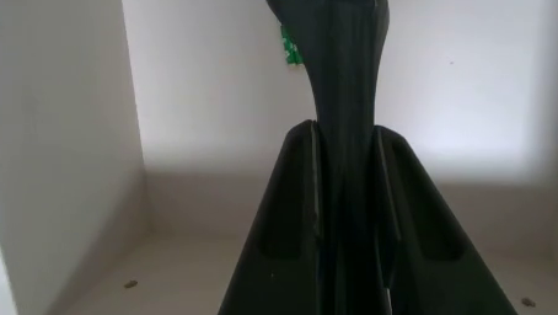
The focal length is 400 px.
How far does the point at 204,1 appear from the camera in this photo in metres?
0.31

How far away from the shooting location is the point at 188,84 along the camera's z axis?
12.90 inches

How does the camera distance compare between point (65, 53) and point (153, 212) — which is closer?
point (65, 53)

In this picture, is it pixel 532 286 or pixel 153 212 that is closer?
pixel 532 286

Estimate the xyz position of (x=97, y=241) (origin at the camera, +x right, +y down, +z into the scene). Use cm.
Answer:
(-12.6, 5.9, 29.5)

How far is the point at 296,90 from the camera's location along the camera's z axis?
0.32 m

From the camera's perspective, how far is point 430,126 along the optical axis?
0.976ft

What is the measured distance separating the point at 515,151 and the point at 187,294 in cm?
25.6

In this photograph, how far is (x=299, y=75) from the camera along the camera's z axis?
0.31m

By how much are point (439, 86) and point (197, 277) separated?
0.742ft

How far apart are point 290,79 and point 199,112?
0.261 feet

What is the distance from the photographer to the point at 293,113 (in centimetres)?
32.0

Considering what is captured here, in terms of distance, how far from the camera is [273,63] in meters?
0.31

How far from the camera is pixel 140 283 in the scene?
29.2cm

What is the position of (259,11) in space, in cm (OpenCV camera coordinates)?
(-1.4, -10.9, 30.1)

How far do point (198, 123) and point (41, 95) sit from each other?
0.12m
